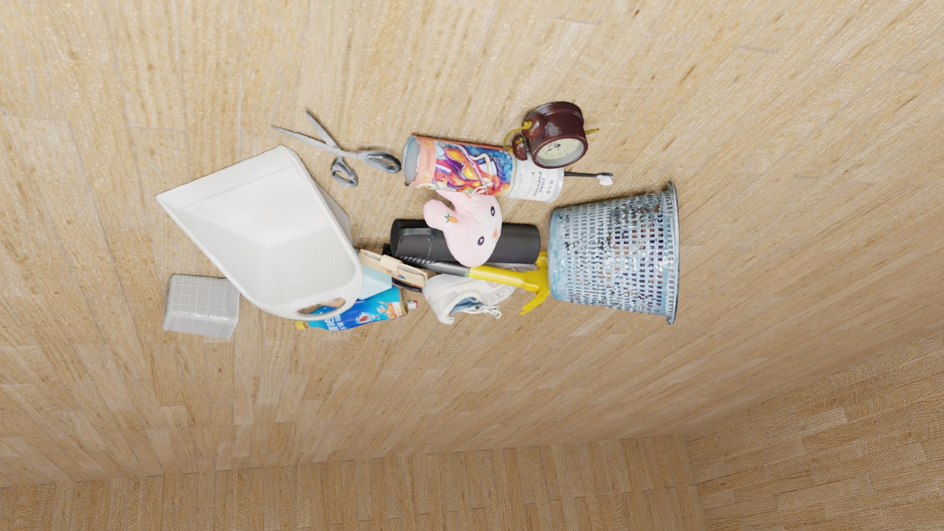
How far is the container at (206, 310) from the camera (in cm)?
118.3
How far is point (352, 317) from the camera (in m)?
1.282
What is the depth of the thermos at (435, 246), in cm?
110.4
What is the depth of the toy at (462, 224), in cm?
101.0
